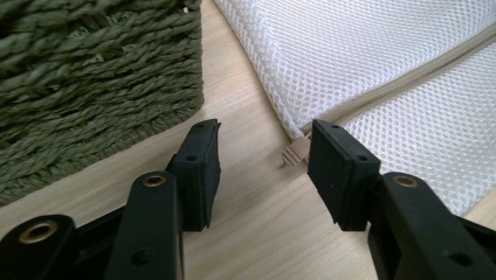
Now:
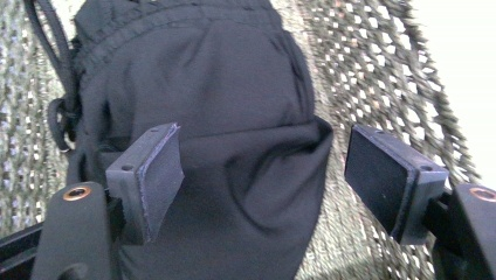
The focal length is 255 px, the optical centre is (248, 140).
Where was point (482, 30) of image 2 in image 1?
out of view
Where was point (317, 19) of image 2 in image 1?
out of view
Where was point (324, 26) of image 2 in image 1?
out of view
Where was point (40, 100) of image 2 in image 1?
out of view
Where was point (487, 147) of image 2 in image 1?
out of view
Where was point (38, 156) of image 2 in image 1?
out of view
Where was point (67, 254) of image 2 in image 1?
on the gripper
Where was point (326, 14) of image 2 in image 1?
out of view
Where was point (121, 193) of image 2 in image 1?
on the gripper
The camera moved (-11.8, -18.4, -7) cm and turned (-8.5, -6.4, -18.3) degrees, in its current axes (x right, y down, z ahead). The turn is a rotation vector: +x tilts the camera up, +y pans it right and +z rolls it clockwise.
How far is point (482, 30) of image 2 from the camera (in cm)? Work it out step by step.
In image 1: out of view, so can't triangulate
Depth ≈ 26.9 cm
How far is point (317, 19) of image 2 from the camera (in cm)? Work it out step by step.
In image 1: out of view, so can't triangulate
Depth ≈ 23.1 cm
